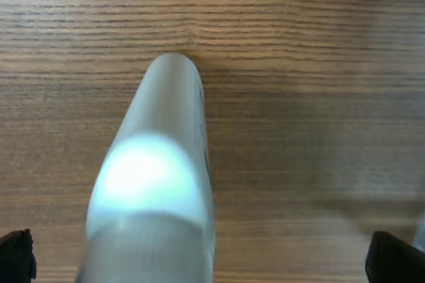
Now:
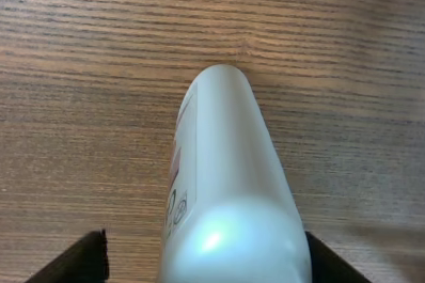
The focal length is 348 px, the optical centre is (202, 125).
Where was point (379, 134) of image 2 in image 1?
[327, 108]
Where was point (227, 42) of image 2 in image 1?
[175, 33]
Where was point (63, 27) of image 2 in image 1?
[29, 31]
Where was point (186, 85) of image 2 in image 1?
[141, 76]
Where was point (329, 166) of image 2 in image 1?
[285, 142]
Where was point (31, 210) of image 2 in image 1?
[17, 205]
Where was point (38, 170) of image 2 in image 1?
[20, 165]
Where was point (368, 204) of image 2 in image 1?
[328, 177]
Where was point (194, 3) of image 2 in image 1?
[141, 1]
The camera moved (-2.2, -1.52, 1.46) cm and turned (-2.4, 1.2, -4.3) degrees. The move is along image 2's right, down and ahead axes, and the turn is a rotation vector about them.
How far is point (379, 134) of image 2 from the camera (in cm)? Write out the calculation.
Match in image 1: (327, 108)
Lens distortion: small
Corrected for the turn = (327, 108) rotated by (2.4, -1.2, 4.3) degrees = (321, 103)
Shift in x = 321 - 379 = -58 px
Pixels from centre = 321 - 202 = 119 px
Depth = (focal length · move right - pixels from centre · move ahead) / shift = (348 · (-2.2) - 119 · 1.46) / (-58) = (-765.6 - 173.74) / (-58) = -939.34 / (-58) = 16.2 cm
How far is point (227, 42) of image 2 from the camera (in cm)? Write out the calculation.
Match in image 1: (175, 33)
Lens distortion: small
Corrected for the turn = (175, 33) rotated by (2.4, -1.2, 4.3) degrees = (175, 15)
Shift in x = 175 - 227 = -52 px
Pixels from centre = 175 - 202 = -27 px
Depth = (focal length · move right - pixels from centre · move ahead) / shift = (348 · (-2.2) - (-27) · 1.46) / (-52) = (-765.6 - (-39.42)) / (-52) = -726.18 / (-52) = 14.0 cm
